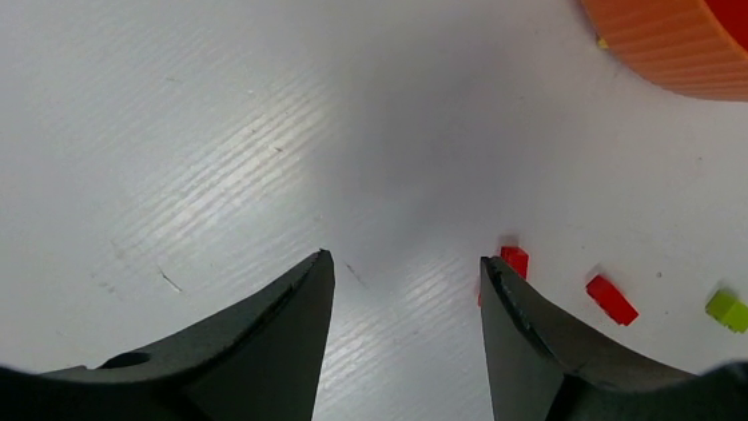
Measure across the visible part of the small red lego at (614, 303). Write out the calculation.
Physical size ≈ 2.8 cm
Edge pixels: (591, 280), (632, 321)
Size in the image = √((632 − 591)² + (321 − 280)²) = 58 px
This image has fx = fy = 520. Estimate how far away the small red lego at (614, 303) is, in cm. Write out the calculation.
Depth = focal length × physical size ÷ size in the image = 520 × 2.8 ÷ 58 = 25.1 cm
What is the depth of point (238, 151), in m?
0.240
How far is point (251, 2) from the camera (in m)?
0.230
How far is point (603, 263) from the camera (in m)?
0.274
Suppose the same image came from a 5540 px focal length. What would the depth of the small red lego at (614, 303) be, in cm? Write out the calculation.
Depth = focal length × physical size ÷ size in the image = 5540 × 2.8 ÷ 58 = 267.4 cm
